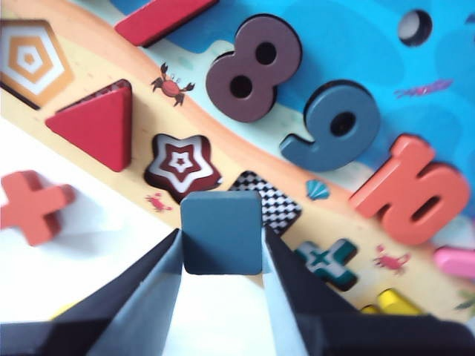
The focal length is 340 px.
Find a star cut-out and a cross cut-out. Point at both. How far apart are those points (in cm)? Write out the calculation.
Star cut-out: pixel (179, 165), depth ≈ 15.9 cm
Cross cut-out: pixel (326, 261), depth ≈ 17.5 cm
Gap across the image ≈ 8.8 cm
Depth gap = 17.5 - 15.9 = 1.6 cm
Total distance = √(gap across the image² + depth gap²) = √(8.8² + 1.6²) = 8.9 cm
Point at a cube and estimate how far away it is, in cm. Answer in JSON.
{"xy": [221, 232], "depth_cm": 11.7}
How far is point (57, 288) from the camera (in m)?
0.173
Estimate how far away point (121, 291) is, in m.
0.073
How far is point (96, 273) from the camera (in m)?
0.174
